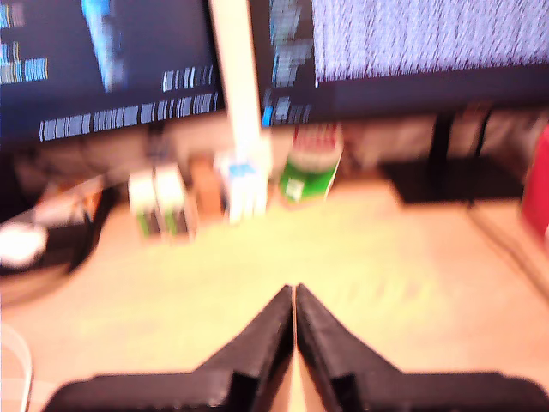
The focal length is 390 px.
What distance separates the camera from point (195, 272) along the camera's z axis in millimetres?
390

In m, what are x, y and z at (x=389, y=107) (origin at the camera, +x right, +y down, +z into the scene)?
(0.133, -0.135, 0.494)

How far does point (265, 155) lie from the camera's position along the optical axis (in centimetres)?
53.6

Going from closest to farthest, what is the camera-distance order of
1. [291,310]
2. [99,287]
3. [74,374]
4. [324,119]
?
[291,310], [74,374], [99,287], [324,119]

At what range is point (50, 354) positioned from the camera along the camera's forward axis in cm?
31.1

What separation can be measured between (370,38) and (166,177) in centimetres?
29.5

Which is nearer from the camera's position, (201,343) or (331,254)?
(201,343)

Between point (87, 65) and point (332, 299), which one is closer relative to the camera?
point (332, 299)

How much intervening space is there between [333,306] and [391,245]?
0.110 m

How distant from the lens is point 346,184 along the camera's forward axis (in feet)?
1.741

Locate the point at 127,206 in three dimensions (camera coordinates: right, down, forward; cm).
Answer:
(-21.1, -1.0, 52.5)

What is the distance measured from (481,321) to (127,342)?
28.3 cm

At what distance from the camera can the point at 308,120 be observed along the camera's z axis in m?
0.507

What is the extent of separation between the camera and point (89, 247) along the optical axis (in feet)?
1.450

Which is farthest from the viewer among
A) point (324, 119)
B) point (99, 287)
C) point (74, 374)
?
point (324, 119)

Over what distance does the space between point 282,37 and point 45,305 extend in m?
0.384

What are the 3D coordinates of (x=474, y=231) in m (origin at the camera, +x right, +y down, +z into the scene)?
(0.200, 0.018, 0.409)

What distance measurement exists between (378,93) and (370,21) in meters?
0.084

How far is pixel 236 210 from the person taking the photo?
486 millimetres

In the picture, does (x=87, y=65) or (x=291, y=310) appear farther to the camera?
(x=87, y=65)

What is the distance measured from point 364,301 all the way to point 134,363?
19.1cm

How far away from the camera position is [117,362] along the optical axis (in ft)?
0.986

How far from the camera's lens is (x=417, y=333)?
0.300 metres
